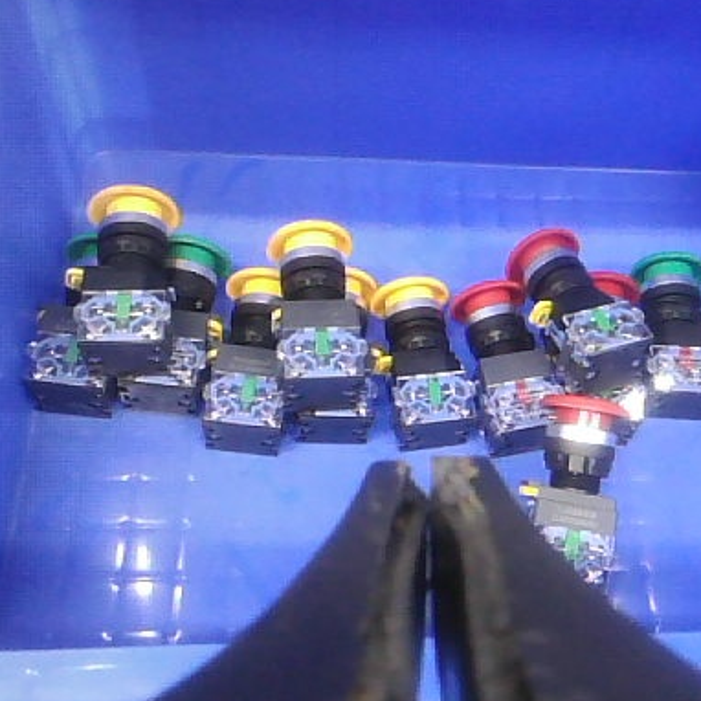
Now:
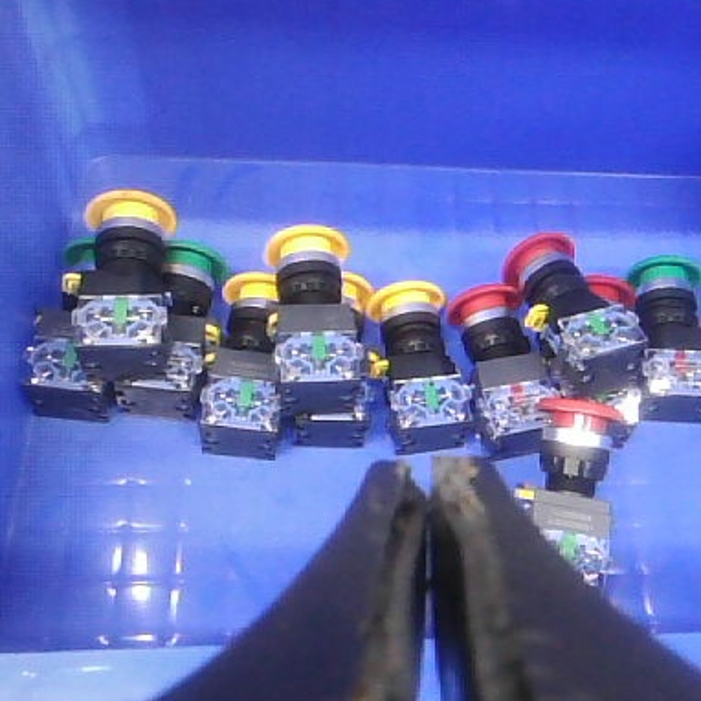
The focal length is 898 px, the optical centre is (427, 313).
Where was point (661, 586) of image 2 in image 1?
[665, 584]
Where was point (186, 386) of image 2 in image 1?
[189, 382]
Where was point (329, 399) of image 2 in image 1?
[332, 395]
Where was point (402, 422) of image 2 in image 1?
[406, 419]
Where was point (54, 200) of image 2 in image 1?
[56, 195]
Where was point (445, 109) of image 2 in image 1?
[449, 104]
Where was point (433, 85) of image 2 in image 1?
[438, 80]
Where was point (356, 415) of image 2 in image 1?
[360, 411]
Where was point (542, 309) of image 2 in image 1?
[546, 305]
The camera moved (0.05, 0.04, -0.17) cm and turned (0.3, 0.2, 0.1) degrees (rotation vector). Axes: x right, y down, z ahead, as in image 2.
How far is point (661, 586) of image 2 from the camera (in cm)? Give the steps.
Same point in image 1: (665, 584)
Lens distortion: small
With the camera's turn undone = (665, 584) rotated by (-0.3, -0.2, -0.1) degrees = (663, 588)
Parallax in x = 663 - 661 = 2 px, too small to triangulate
Depth by eye: about 38.8 cm
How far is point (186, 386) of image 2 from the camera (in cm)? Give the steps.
Same point in image 1: (189, 382)
Lens distortion: small
With the camera's turn undone = (189, 382) rotated by (-0.3, -0.2, -0.1) degrees = (186, 387)
Parallax in y = 387 - 386 = 1 px, too small to triangulate
Depth by eye: about 38.7 cm
